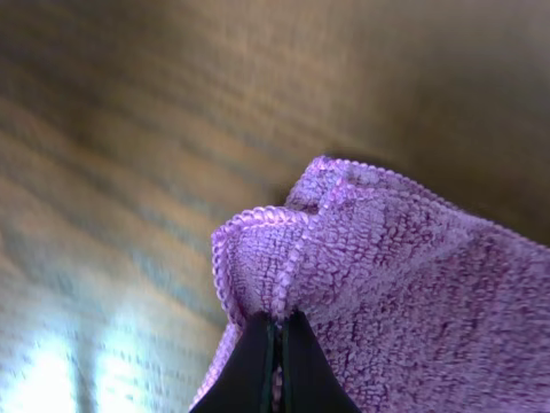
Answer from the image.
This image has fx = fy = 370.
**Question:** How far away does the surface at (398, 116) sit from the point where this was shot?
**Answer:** 14.2 centimetres

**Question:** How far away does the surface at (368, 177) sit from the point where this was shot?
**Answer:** 11.2 centimetres

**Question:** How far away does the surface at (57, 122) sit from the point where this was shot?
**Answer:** 13.0 centimetres

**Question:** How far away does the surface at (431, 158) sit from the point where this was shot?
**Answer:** 14.1 centimetres

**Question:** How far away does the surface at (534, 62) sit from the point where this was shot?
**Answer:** 15.1 centimetres

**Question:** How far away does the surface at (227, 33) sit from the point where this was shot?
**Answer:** 14.0 centimetres

